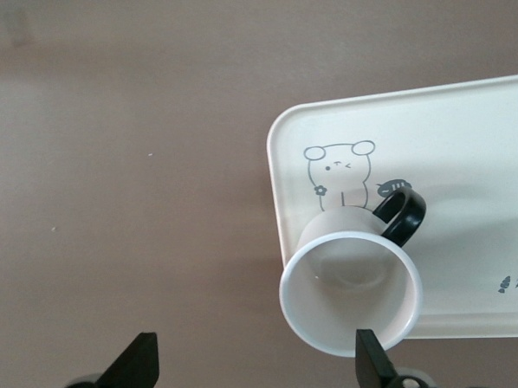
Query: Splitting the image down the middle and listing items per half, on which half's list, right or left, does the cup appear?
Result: right
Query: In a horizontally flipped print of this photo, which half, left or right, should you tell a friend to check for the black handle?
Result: left
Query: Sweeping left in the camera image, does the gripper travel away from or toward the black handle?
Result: away from
